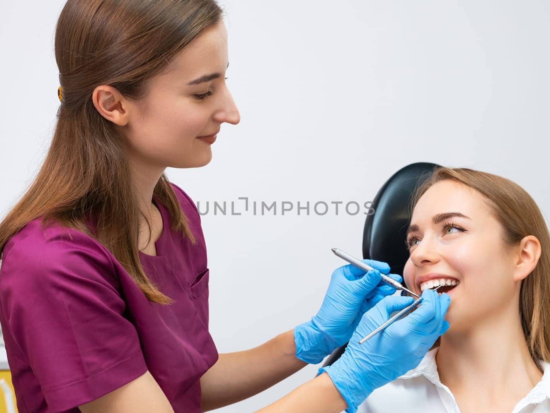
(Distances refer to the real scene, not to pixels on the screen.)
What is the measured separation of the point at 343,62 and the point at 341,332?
1.25 meters

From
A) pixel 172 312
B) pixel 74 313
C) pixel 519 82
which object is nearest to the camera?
pixel 74 313

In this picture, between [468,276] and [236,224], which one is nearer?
[468,276]

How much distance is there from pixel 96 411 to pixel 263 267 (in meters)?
1.34

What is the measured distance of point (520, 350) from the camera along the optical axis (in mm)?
1250

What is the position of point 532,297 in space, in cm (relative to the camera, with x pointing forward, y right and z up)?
(133, 62, -22)

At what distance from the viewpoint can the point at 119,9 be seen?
97 centimetres

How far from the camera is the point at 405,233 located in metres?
1.48

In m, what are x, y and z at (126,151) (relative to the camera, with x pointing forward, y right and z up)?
(1.07, -0.28, 0.11)

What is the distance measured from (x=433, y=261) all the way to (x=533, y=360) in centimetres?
35

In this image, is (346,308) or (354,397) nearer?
(354,397)

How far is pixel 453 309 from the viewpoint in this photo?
1194mm

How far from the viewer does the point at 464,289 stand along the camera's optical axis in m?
1.20

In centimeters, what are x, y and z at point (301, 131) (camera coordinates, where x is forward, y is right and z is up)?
(223, 11, 30)

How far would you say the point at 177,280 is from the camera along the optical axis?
119 cm

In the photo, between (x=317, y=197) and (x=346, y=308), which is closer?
(x=346, y=308)

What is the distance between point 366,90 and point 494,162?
0.59m

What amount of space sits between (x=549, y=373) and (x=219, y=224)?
4.49 ft

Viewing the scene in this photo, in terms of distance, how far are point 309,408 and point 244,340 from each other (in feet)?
4.33

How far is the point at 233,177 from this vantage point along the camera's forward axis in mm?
2257

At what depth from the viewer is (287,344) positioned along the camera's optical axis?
4.45 feet

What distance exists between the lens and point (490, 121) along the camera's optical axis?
221 cm

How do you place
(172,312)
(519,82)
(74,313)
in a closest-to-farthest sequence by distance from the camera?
(74,313) < (172,312) < (519,82)
